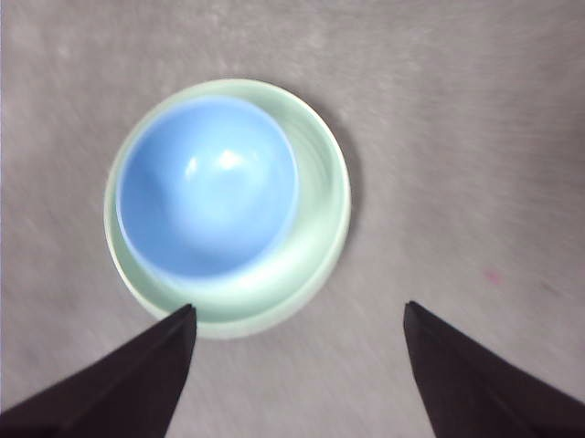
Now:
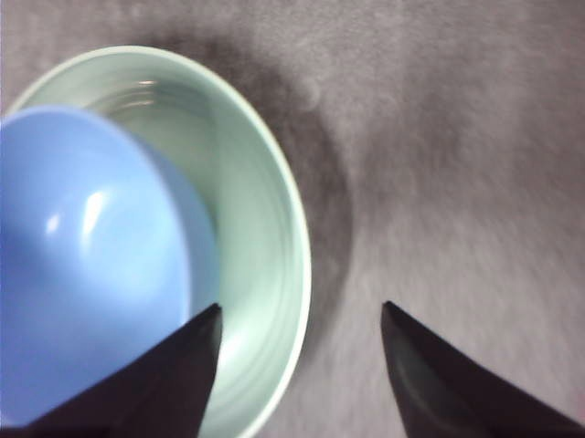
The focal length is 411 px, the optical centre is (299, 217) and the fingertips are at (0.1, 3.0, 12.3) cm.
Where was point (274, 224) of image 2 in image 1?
[318, 181]
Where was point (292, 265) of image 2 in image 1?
[330, 207]
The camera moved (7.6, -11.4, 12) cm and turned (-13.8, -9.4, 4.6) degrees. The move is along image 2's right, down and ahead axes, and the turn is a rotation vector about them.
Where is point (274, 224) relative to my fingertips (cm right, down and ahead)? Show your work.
In image 1: (318, 181)
Lens distortion: small
With the camera's turn undone = (318, 181) rotated by (13.8, 9.4, -4.6) degrees = (382, 71)
Parallax in y = 71 - 224 = -153 px
Pixels from centre = 71 - 217 = -146 px
Depth = (focal length × move down - pixels from centre × move ahead) / parallax = (411 × (-11.4) - (-146) × 12) / (-153) = (-4685.4 - (-1752)) / (-153) = -2933.4 / (-153) = 19.2 cm
Right of the camera = (x - centre x) × depth / focal length = (274 - 299) × 19.2 / 411 = -1.2 cm
Down from the camera = (y - centre y) × depth / focal length = (224 - 217) × 19.2 / 411 = 0.3 cm
From the fingertips = (right, down, depth) - fingertips = (-1.2, 0.3, 19.2) - (0.1, 3.0, 12.3) = (-1.3, -2.7, 6.9) cm
If I closed now, would that point be between the fingertips? no
